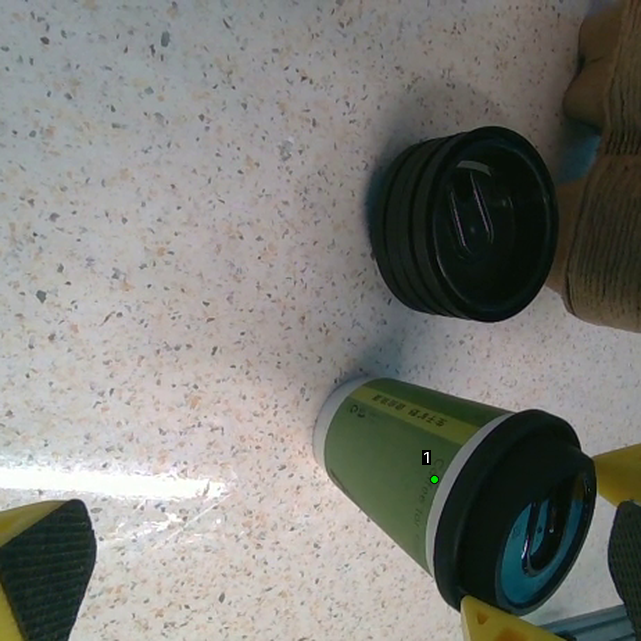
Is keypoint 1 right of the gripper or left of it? right
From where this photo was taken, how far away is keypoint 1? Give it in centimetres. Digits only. 21
